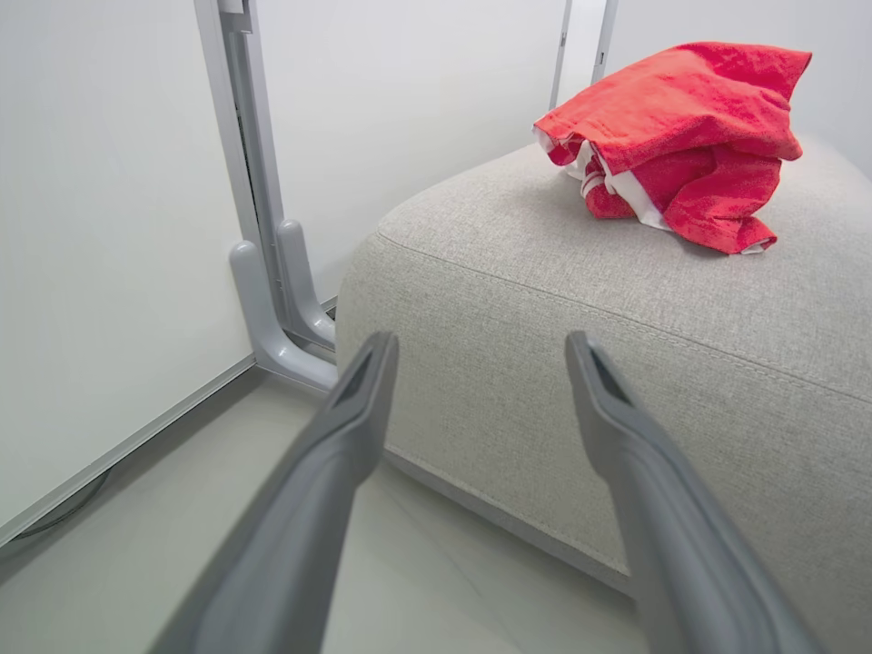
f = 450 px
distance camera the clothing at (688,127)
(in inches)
Somewhere near 12.2 inches.
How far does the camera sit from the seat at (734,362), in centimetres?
Looks like 27.8 centimetres.
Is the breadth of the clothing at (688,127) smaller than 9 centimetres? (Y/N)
N
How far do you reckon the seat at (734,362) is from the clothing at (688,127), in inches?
I get 6.5 inches.
